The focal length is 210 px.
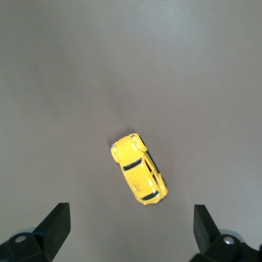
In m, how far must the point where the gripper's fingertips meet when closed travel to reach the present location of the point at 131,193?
0.16

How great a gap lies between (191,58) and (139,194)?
0.20 metres

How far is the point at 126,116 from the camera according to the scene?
1.018 ft

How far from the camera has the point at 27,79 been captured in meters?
0.33

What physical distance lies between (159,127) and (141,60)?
0.10 meters

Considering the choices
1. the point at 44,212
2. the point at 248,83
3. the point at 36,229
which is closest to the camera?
the point at 36,229

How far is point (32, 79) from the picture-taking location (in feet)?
1.07

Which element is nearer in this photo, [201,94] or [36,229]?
[36,229]

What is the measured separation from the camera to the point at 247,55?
276 millimetres

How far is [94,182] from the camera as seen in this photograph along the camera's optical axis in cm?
32.8

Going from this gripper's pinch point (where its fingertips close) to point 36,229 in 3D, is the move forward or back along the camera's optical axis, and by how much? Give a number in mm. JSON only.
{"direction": "back", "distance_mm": 44}

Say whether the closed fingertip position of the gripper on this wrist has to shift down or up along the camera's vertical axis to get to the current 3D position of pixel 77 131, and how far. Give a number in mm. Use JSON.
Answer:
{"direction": "up", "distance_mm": 60}

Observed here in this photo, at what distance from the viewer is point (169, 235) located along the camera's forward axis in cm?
31.7

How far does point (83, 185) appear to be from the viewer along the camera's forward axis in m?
0.33

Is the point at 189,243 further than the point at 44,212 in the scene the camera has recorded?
No

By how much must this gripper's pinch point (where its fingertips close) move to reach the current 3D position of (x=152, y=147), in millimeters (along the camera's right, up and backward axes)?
(30, 36, -145)

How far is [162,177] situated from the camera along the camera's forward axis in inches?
12.24

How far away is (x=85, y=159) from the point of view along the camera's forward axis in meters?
0.33

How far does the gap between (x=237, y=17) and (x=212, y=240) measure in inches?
11.33

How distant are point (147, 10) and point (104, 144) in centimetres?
20.1

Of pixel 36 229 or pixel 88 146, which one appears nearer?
pixel 36 229

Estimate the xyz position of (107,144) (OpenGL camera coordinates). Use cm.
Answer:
(-3.4, -2.0, -31.9)

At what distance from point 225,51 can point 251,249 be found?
0.26 metres

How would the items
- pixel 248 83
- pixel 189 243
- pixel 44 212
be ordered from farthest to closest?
pixel 44 212 → pixel 189 243 → pixel 248 83

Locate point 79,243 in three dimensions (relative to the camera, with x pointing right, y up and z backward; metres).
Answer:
(-0.083, -0.180, -0.341)

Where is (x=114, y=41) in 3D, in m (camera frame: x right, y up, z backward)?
(-0.023, 0.127, -0.302)

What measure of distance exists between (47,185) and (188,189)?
0.22 m
